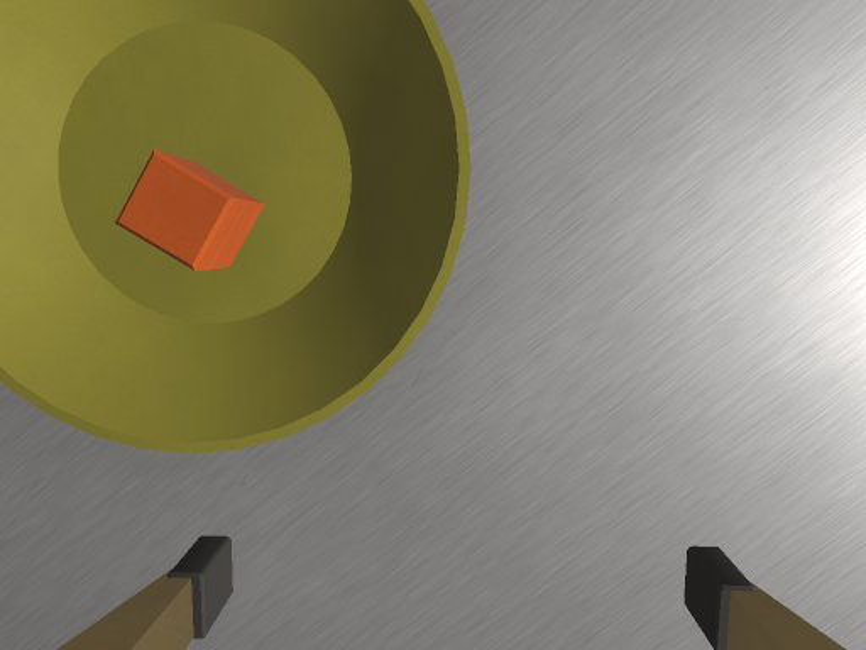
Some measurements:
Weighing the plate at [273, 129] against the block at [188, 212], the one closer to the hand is the block.
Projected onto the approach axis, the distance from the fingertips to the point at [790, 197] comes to 6.9 centimetres.
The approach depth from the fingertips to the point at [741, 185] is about 6.9 centimetres.
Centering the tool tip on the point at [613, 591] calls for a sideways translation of 5.0 centimetres right.
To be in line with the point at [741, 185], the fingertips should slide 8.3 centimetres right.
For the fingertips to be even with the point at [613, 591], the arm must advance 6.9 centimetres.
